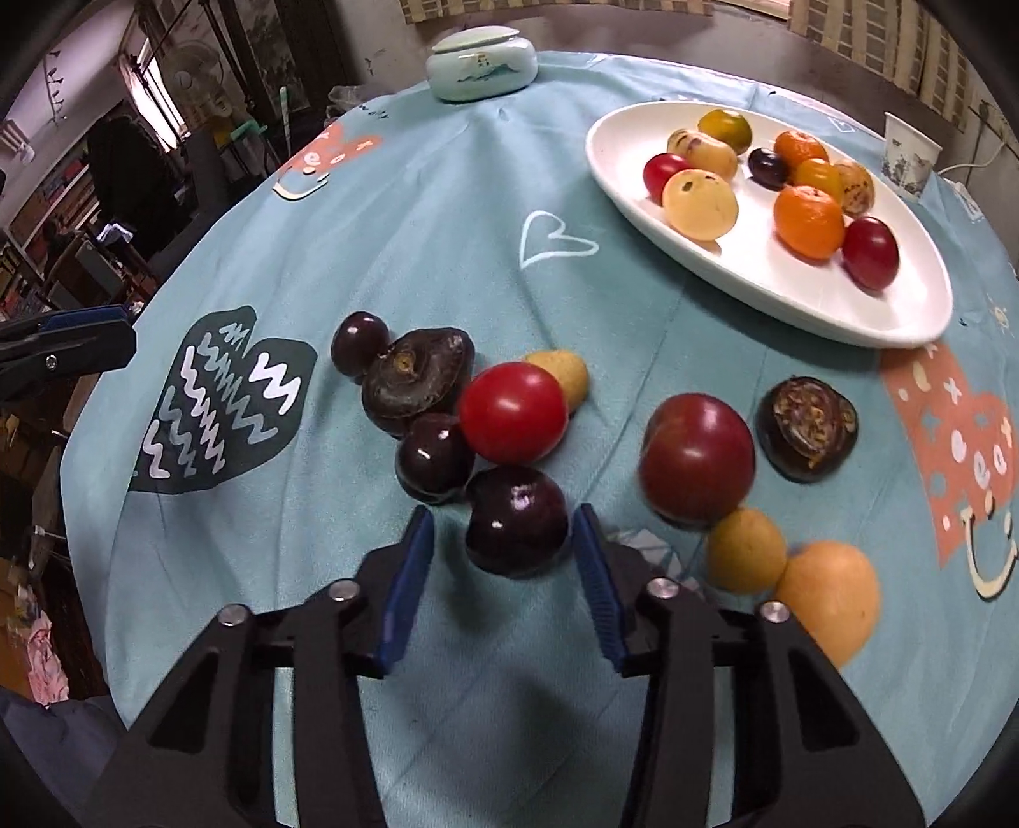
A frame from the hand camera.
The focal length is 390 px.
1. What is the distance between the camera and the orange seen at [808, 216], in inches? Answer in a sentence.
Measured from the camera, the orange seen at [808, 216] is 5.3 inches away.
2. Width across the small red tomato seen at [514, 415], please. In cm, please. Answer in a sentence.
The small red tomato seen at [514, 415] has a width of 3.1 centimetres.
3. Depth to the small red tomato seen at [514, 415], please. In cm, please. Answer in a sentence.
The small red tomato seen at [514, 415] has a depth from the camera of 10.9 centimetres.
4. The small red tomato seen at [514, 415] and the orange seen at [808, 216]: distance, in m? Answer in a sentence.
The segment joining the small red tomato seen at [514, 415] and the orange seen at [808, 216] has a length of 0.185 metres.
